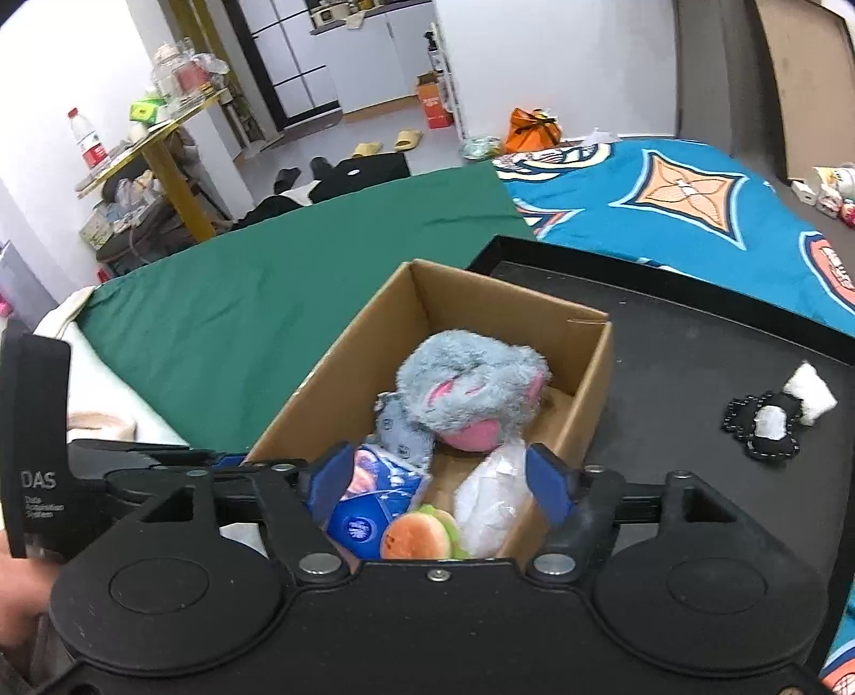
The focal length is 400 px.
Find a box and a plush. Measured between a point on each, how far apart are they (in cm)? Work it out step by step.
Box: at (437, 116), depth ≈ 184.1 cm
Plush: at (470, 387), depth ≈ 23.9 cm
Gap in the image plane ≈ 126.2 cm
Depth gap = 184.1 − 23.9 = 160.2 cm
Distance = √(gap in the image plane² + depth gap²) = √(126.2² + 160.2²) = 203.9 cm
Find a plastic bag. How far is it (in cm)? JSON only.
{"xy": [491, 498], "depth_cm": 21.9}
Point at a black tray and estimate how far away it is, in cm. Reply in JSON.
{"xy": [696, 346], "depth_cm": 29.2}
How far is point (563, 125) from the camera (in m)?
1.31
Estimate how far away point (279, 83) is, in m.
2.46
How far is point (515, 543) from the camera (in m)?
0.16
